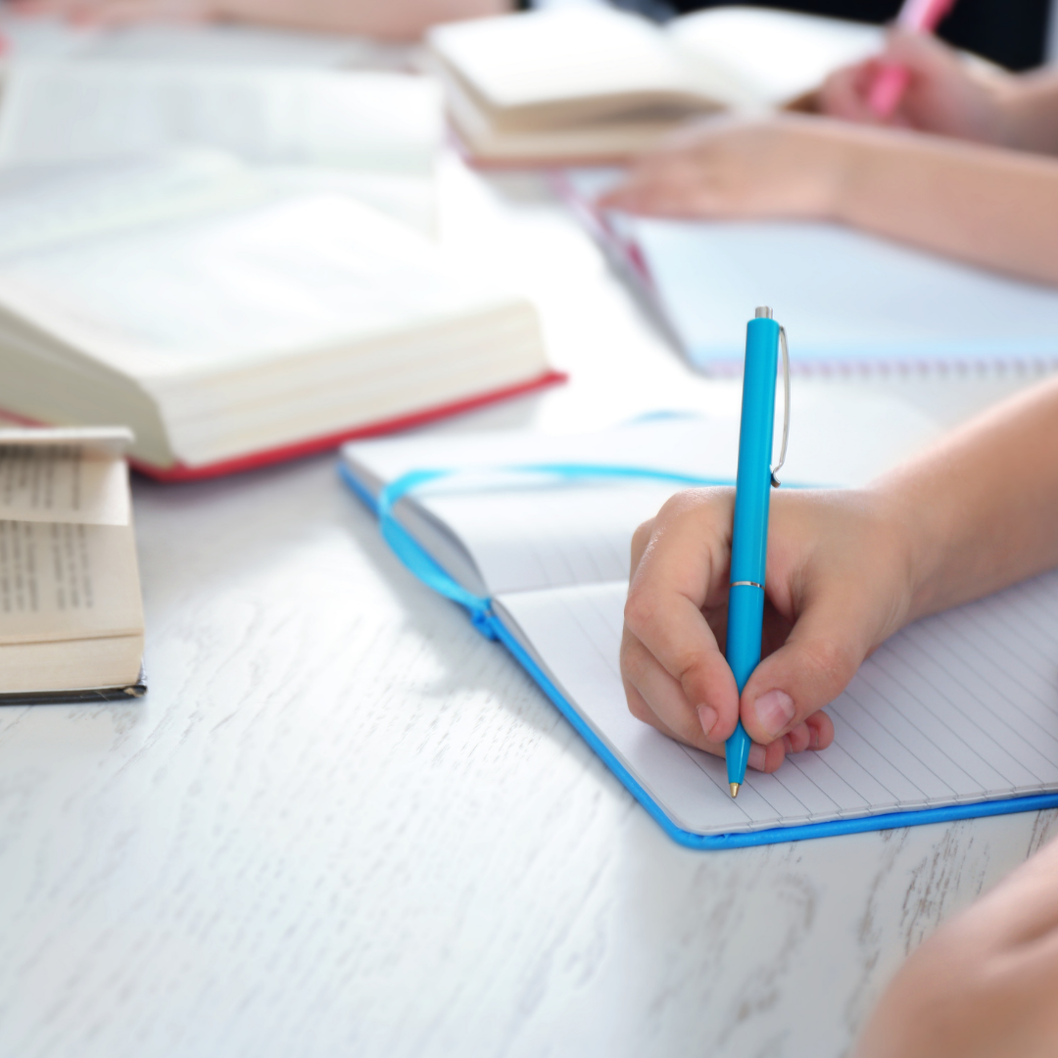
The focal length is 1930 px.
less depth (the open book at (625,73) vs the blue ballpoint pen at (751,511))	The blue ballpoint pen
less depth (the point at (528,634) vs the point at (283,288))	The point at (528,634)
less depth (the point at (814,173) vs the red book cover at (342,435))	The red book cover at (342,435)
